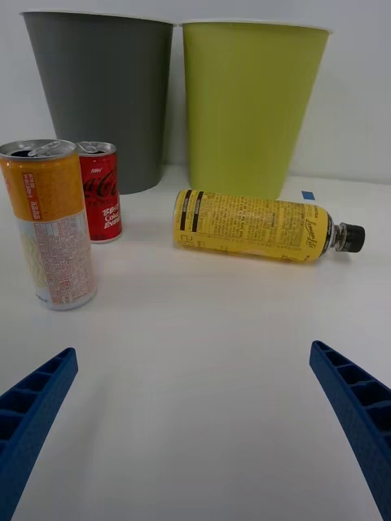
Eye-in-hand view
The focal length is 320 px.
**Question:** real length of the yellow-label bottle? [centimeters]
**Answer:** 20.5 cm.

**Question:** depth of the gray bin at (99,99)
[centimeters]
**Answer:** 40.4 cm.

**Question:** width of the yellow-label bottle? [centimeters]
**Answer:** 6.2 cm.

**Question:** How far away does the light green bin at (248,106) sit from the point where this was shot? [centimeters]
**Answer:** 40.9 cm.

